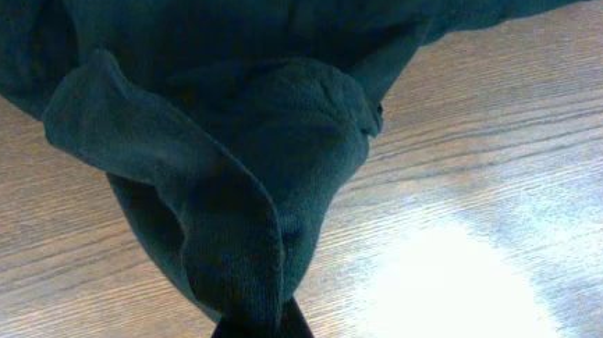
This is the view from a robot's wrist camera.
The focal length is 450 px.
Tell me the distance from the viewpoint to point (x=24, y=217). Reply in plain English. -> Seen from the camera, point (x=24, y=217) lies at a depth of 23.9 centimetres.
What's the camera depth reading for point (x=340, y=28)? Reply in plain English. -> From where the picture was taken, point (x=340, y=28) is about 27.6 centimetres away.
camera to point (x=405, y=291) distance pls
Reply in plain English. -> Point (x=405, y=291) lies at roughly 31.3 centimetres from the camera.
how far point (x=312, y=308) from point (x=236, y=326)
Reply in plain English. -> The actual distance between point (x=312, y=308) and point (x=236, y=326) is close to 23.1 centimetres.
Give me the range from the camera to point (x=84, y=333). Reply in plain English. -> Along the camera's viewing axis, point (x=84, y=333) is 25.7 centimetres out.
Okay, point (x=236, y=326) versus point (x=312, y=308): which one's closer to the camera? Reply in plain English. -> When point (x=236, y=326) and point (x=312, y=308) are compared by distance to the camera, the closer is point (x=236, y=326).
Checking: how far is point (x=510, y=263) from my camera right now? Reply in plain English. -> Measured from the camera, point (x=510, y=263) is 33.4 centimetres away.
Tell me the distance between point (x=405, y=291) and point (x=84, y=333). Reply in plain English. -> Going straight from point (x=405, y=291) to point (x=84, y=333) covers 20.4 centimetres.
